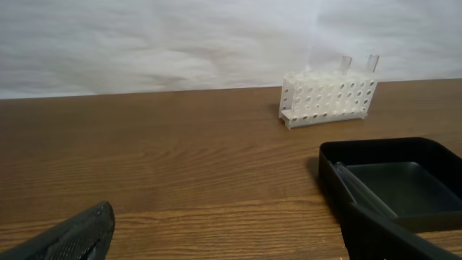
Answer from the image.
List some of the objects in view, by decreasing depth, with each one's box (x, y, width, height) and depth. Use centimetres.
- white test tube rack: [279, 55, 100, 74]; 43.3 cm
- black plastic tray: [319, 138, 143, 121]; 31.9 cm

